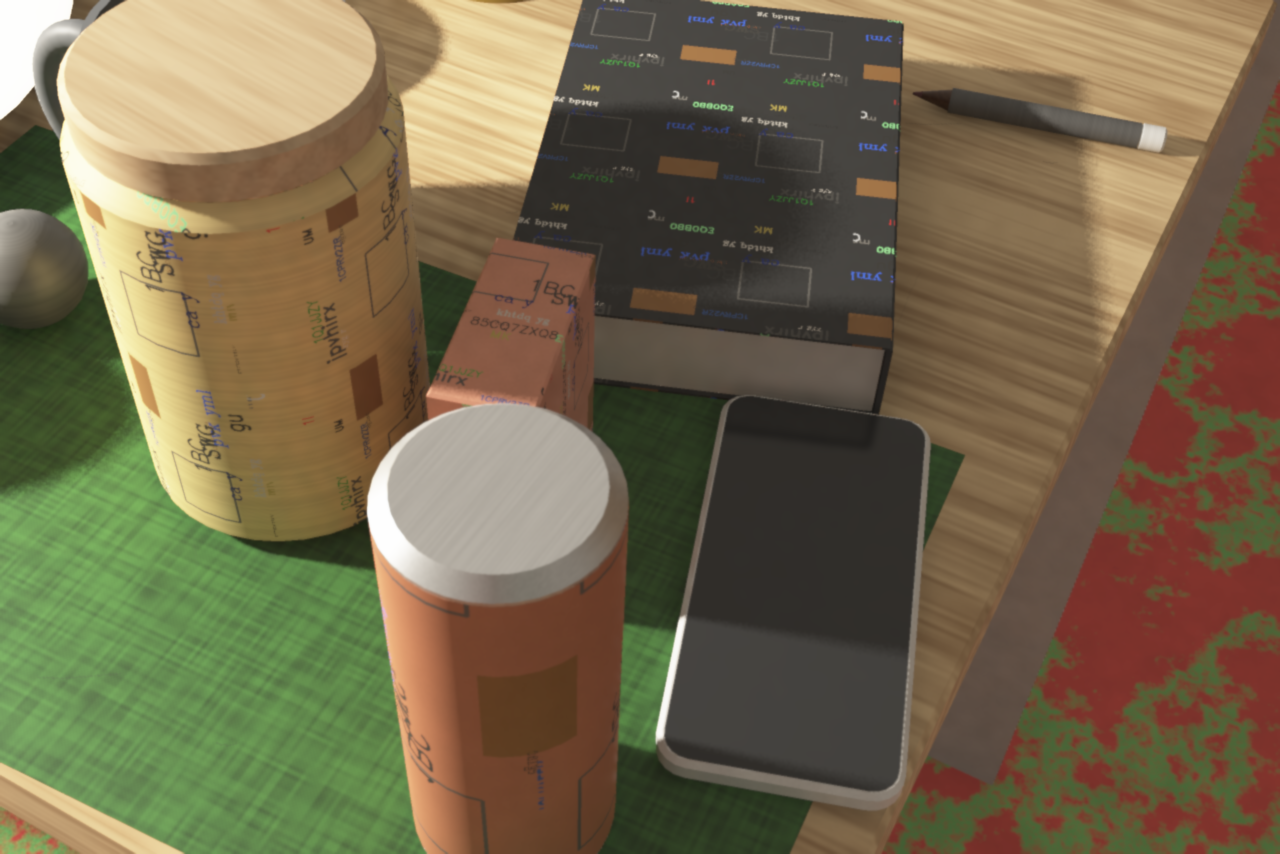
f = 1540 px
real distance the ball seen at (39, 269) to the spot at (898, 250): 29.9 centimetres
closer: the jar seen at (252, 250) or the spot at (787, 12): the jar seen at (252, 250)
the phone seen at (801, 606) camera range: 44.9 centimetres
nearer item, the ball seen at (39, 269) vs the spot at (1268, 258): the ball seen at (39, 269)
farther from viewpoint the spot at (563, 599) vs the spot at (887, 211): the spot at (887, 211)
